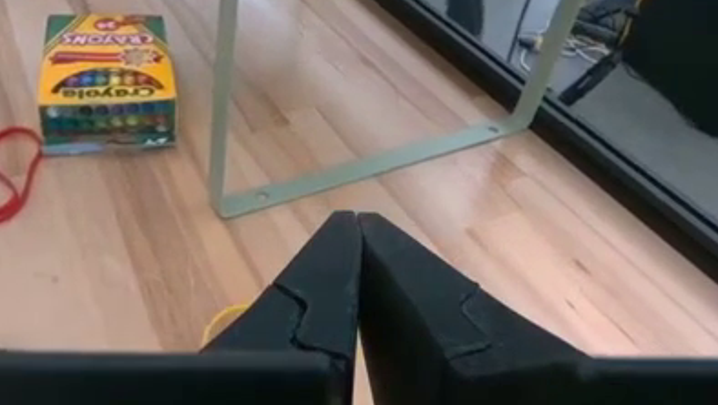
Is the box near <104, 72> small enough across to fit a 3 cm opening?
no

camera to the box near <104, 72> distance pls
Maybe 34.0 cm.

